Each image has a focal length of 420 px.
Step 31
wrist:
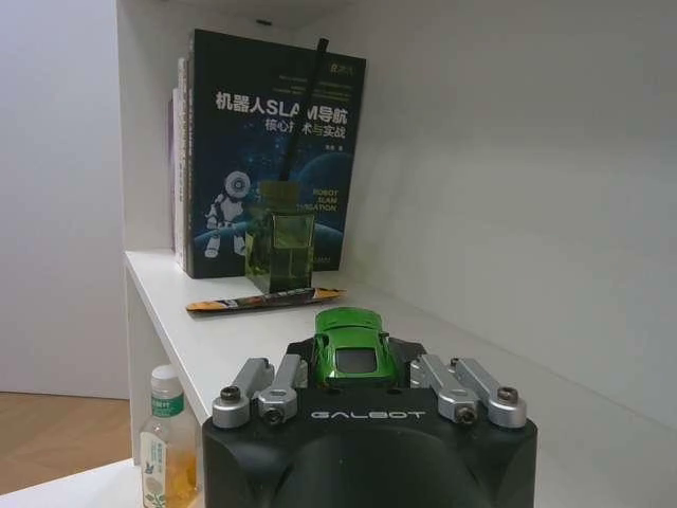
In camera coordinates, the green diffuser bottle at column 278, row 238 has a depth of 16.1 inches.
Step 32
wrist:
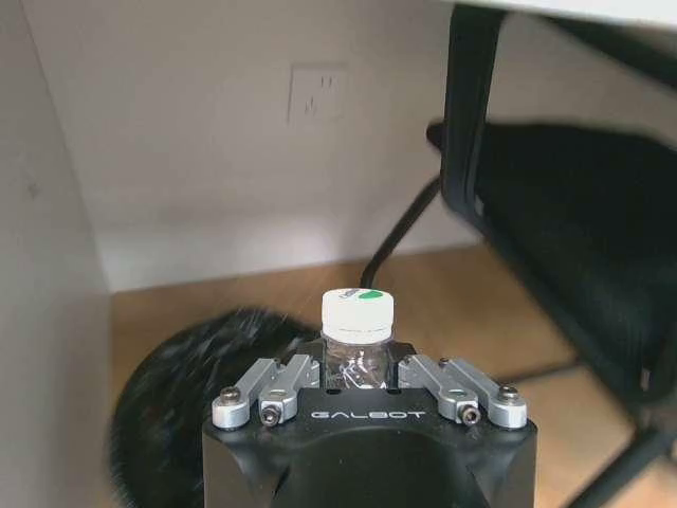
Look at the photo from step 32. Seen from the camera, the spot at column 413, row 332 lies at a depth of 33.9 inches.
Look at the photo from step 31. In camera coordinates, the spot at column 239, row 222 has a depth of 18.8 inches.
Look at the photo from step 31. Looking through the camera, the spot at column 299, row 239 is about 16.5 inches away.
